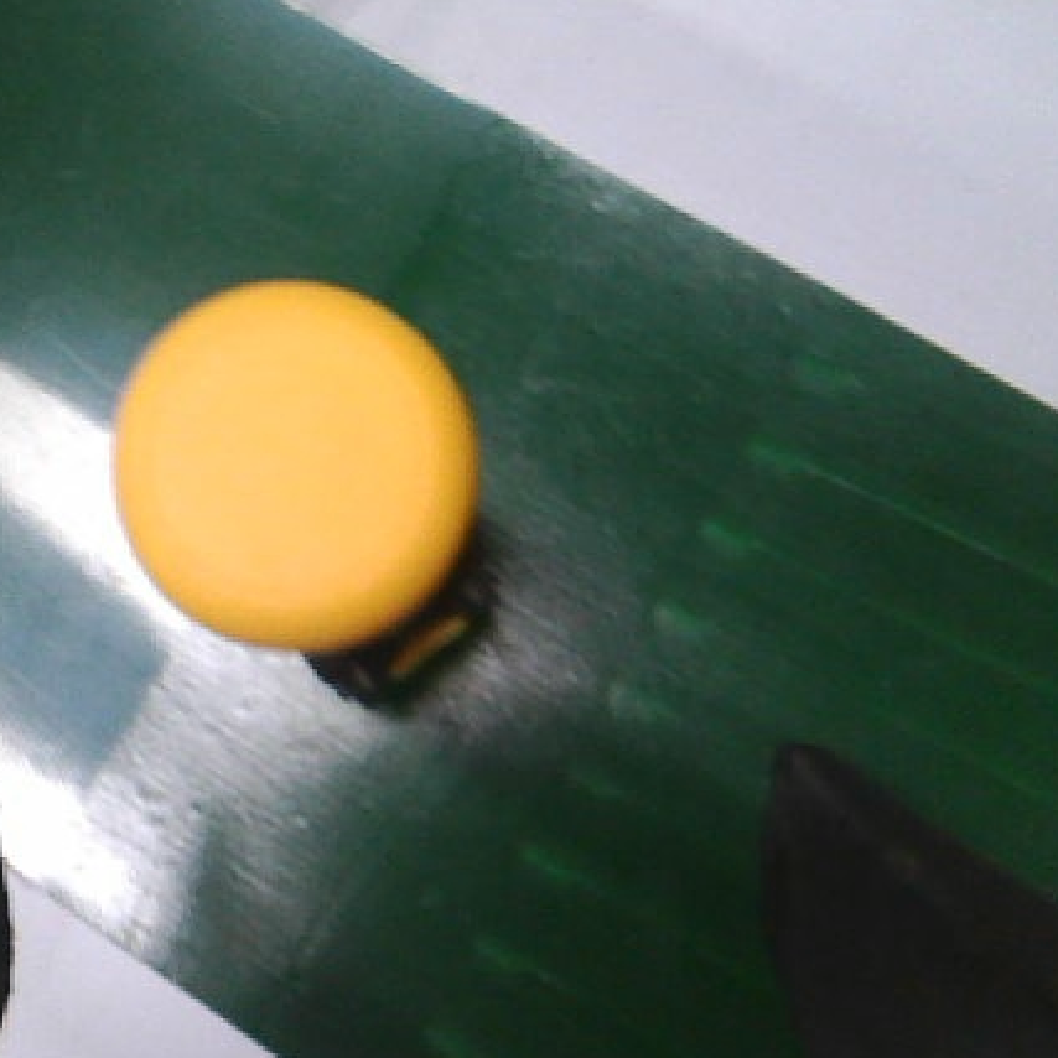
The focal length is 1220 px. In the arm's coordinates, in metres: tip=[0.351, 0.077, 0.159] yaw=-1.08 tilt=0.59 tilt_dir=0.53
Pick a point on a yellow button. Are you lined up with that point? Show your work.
Yellow button: pixel (293, 429)
Spot straight below the gripper: (416, 842)
Error right in the image: about -0.010 m
Error up in the image: about 0.044 m
Image right, in the arm's axes = (cos(yaw), sin(yaw)) = (cos(-1.08), sin(-1.08)) = (0.471, -0.882)
Image up, in the arm's axes = (-sin(yaw), cos(yaw)) = (0.882, 0.471)
Move = error right * image right + error up * image up = -0.010 * (0.471, -0.882) + 0.044 * (0.882, 0.471) = (0.034, 0.030) m
New position = tip + move = (0.351, 0.077) + (0.034, 0.030) = (0.385, 0.107) m
Distance to move = sqrt(0.034^2 + 0.030^2) = 0.045 m
Lined up (within 0.02 m)? 0.045 >= 0.02, so no
